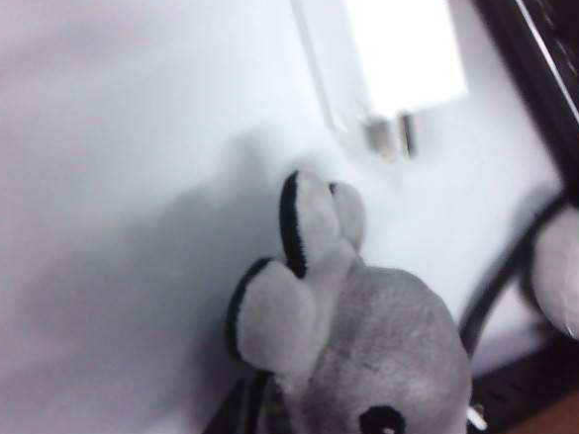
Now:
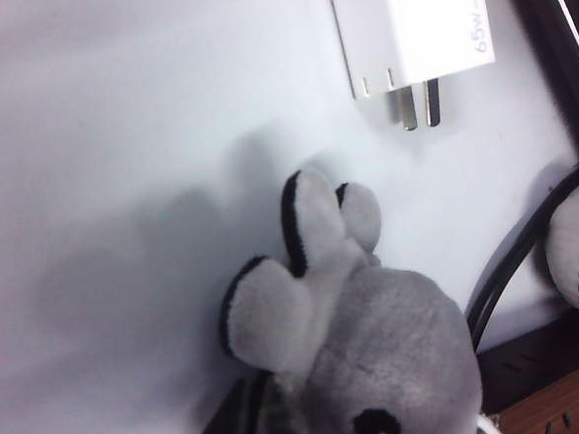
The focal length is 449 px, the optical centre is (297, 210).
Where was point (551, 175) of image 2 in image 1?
[535, 200]
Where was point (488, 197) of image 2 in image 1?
[470, 223]
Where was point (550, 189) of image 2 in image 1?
[535, 213]
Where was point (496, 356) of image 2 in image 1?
[484, 384]
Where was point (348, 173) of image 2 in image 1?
hidden
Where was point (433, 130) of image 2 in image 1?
[408, 157]
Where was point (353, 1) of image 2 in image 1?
[325, 36]
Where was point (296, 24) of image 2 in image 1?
[270, 58]
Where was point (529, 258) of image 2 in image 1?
[514, 285]
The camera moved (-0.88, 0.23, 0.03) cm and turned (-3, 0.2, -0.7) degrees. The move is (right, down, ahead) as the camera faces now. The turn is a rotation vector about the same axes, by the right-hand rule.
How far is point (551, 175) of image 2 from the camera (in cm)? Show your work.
Match in image 1: (535, 200)
Lens distortion: small
Corrected for the turn = (535, 200) rotated by (3, -0.2, 0.7) degrees = (534, 179)
Disparity in x = 534 - 551 = -17 px
Pixels from centre = 534 - 297 = 237 px
Depth = (focal length * move right - pixels from centre * move ahead) / disparity = (449 * (-0.88) - 237 * 0.03) / (-17) = (-395.12 - 7.11) / (-17) = -402.23 / (-17) = 23.7 cm
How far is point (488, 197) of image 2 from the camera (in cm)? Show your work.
Match in image 1: (470, 223)
Lens distortion: small
Corrected for the turn = (470, 223) rotated by (3, -0.2, 0.7) degrees = (468, 202)
Disparity in x = 468 - 488 = -20 px
Pixels from centre = 468 - 297 = 171 px
Depth = (focal length * move right - pixels from centre * move ahead) / disparity = (449 * (-0.88) - 171 * 0.03) / (-20) = (-395.12 - 5.13) / (-20) = -400.25 / (-20) = 20.0 cm
